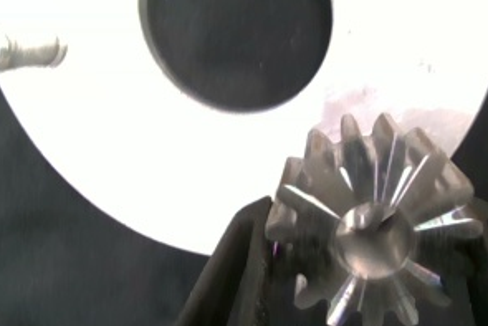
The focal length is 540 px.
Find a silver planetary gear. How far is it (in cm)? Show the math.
Position in the image: (376, 194)
Edge pixels: (326, 320), (415, 128)
Size in pixels = sqrt((415 - 326)^2 + (320 - 128)^2) = 212 px
True size ≈ 4.4 cm
Depth = focal length * true size / size in pixels = 540 * 4.4 / 212 = 11.2 cm
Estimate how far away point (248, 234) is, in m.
0.11
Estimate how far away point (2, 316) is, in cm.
18.7
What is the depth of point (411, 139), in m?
0.11
